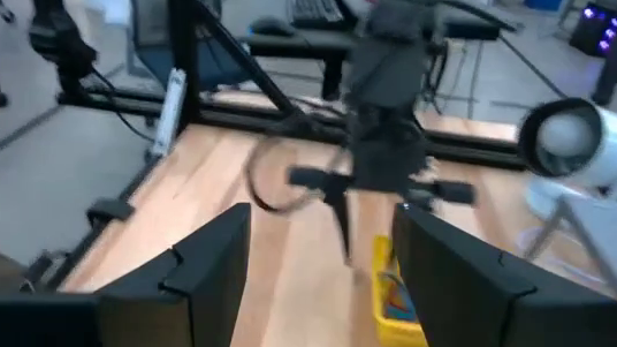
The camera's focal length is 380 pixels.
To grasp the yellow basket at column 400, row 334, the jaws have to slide right.
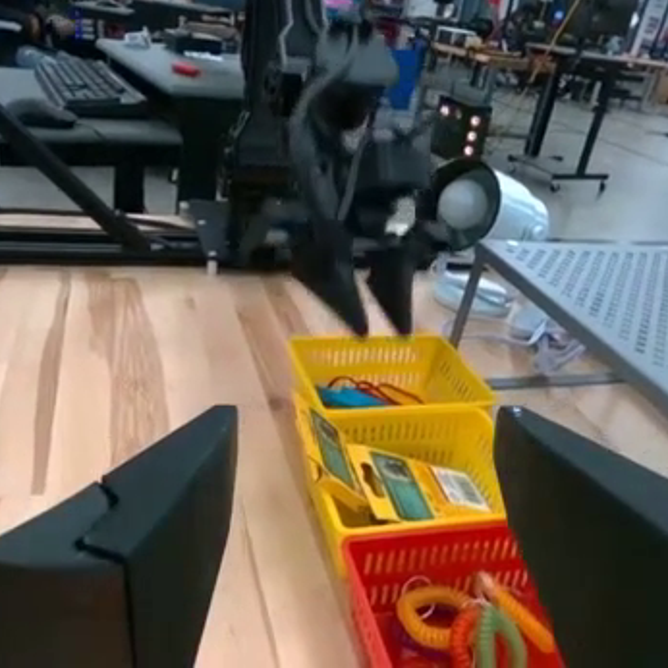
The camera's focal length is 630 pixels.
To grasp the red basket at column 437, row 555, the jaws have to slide right.
